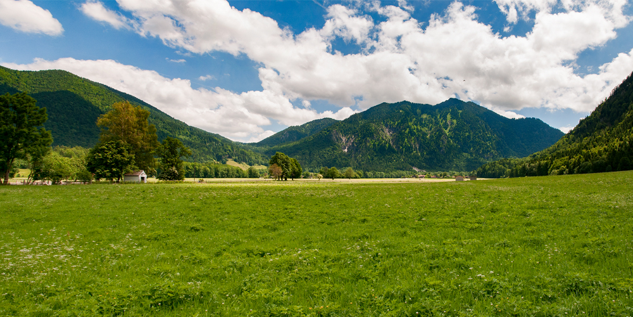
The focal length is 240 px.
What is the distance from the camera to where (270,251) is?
11711mm

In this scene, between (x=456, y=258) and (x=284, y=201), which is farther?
(x=284, y=201)

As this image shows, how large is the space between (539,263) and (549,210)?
13.0 metres

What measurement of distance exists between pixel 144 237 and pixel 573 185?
52.2m

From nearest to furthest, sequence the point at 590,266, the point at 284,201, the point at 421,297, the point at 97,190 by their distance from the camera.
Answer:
1. the point at 421,297
2. the point at 590,266
3. the point at 284,201
4. the point at 97,190

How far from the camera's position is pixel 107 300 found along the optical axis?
6.73 meters

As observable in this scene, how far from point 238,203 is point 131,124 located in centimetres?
5784

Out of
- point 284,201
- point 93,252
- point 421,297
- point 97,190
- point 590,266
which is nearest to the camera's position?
point 421,297

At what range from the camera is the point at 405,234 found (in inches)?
559

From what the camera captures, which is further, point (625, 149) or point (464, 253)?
point (625, 149)

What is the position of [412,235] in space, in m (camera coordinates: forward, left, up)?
(13.65, -5.37, -4.30)

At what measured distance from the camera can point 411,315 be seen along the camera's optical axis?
5.99 metres

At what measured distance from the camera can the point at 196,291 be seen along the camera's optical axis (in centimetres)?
730

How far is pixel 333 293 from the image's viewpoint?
735cm

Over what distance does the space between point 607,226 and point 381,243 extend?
12.4 meters

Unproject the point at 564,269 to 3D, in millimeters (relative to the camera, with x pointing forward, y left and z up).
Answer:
(8055, -8206, -3648)

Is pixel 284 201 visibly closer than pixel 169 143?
Yes

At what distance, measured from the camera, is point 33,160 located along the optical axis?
49438 mm

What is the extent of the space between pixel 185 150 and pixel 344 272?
267 ft

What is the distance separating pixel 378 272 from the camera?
344 inches

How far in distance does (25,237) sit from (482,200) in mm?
34531

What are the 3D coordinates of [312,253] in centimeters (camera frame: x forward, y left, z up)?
(1097, 19, -426)

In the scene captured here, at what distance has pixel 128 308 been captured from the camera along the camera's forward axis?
6559 millimetres
